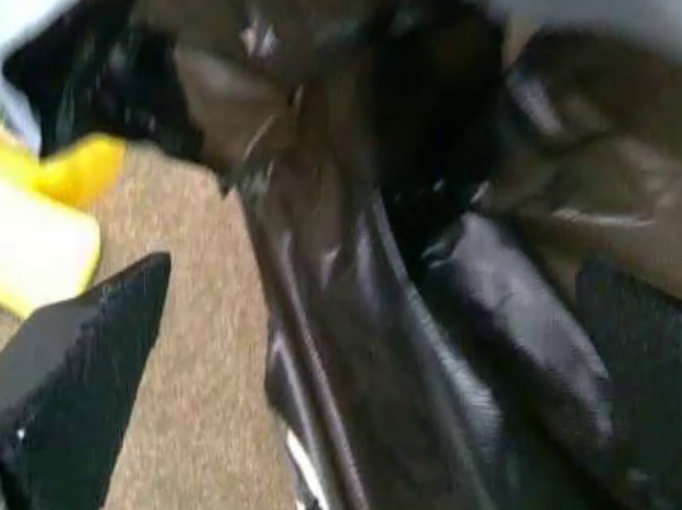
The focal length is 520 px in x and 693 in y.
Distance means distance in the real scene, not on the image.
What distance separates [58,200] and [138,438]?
158mm

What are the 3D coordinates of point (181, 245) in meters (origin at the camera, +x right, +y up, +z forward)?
(-0.140, 0.006, 0.458)

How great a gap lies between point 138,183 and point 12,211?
0.358ft

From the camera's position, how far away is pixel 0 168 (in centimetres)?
39.1

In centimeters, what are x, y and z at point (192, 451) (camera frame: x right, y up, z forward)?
(-11.1, -11.1, 38.7)

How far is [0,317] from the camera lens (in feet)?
1.251

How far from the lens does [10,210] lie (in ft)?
1.250

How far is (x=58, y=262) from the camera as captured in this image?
381 mm

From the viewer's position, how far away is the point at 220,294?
0.449 meters

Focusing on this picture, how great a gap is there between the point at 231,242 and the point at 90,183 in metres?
0.123

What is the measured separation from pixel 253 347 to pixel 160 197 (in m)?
0.137

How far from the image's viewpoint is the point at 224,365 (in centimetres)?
42.3

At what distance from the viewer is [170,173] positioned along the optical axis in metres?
0.481

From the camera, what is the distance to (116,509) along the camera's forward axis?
0.355m

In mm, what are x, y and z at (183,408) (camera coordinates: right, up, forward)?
(-122, -90, 399)

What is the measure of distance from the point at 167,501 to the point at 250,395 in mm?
87

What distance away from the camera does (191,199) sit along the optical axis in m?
0.478
